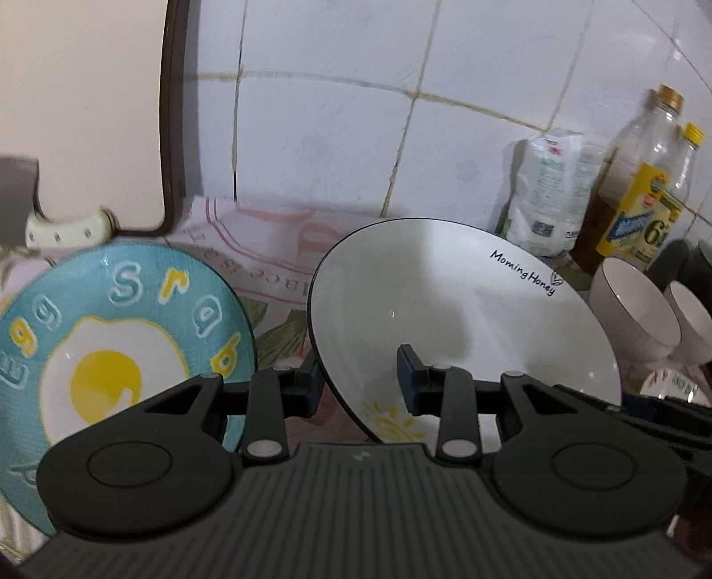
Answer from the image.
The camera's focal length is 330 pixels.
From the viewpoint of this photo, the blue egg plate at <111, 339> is 172 millimeters away.
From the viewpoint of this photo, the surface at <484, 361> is 190 millimeters away.
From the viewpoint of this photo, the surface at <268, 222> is 289 millimeters away.
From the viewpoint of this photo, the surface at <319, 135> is 276 millimeters away.
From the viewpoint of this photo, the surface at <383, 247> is 216 millimeters away.
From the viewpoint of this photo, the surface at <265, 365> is 190 millimeters away.
